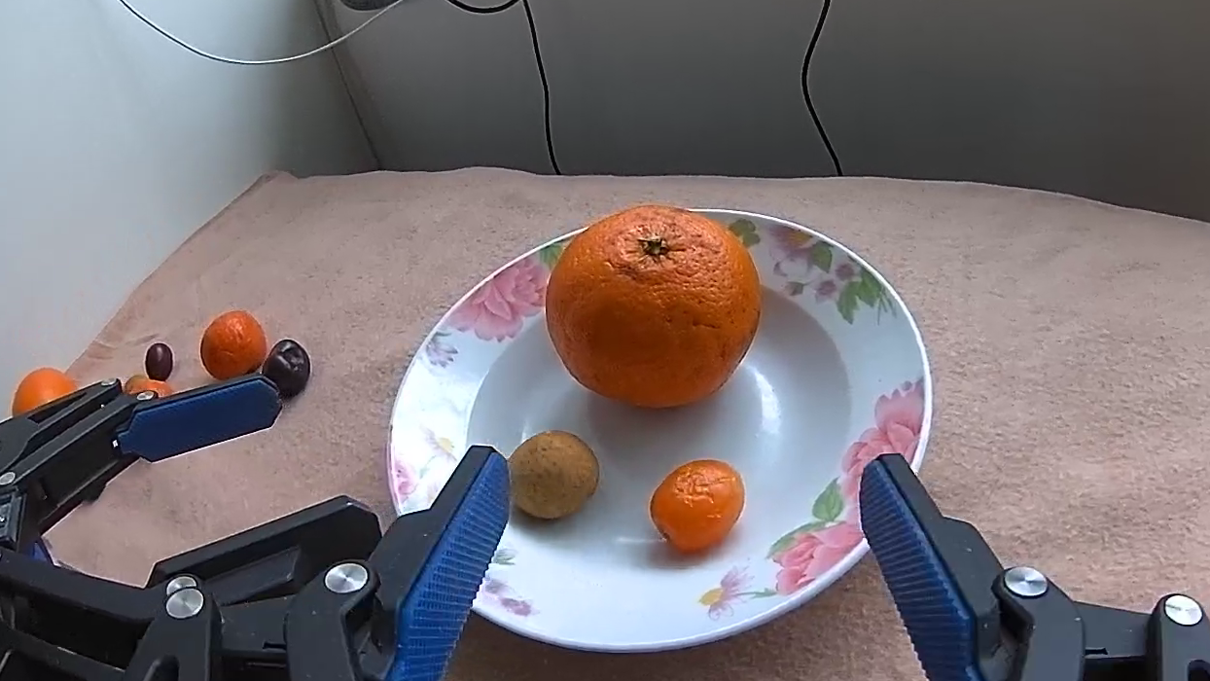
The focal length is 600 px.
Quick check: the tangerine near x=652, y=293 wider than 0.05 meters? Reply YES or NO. YES
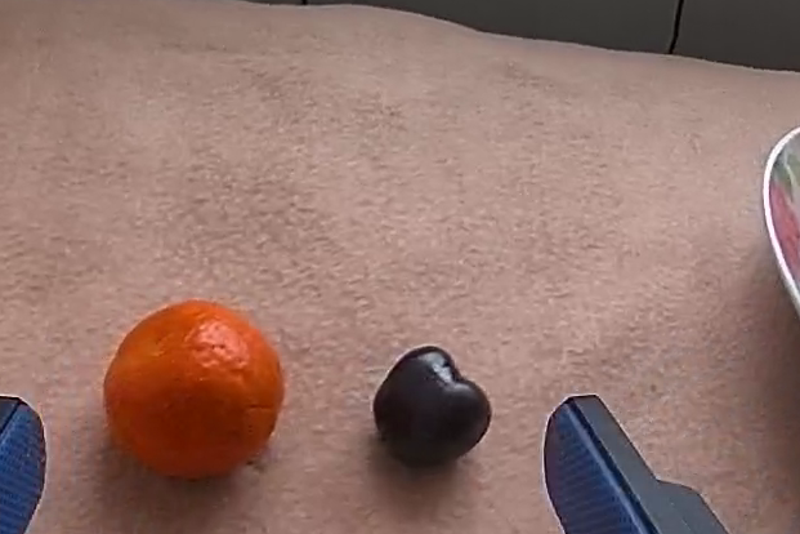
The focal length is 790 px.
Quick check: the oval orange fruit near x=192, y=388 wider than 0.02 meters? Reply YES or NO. YES
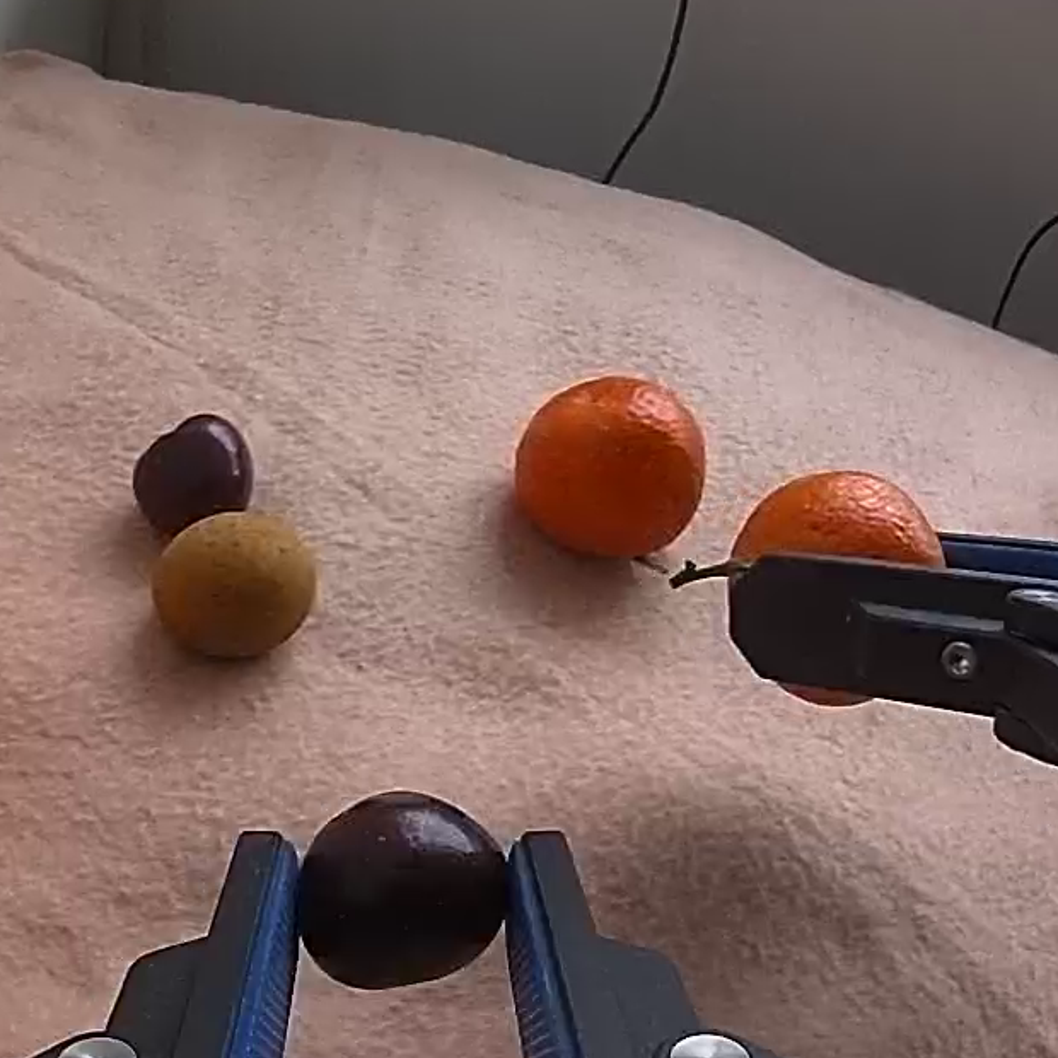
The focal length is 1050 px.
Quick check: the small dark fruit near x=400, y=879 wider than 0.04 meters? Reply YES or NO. NO
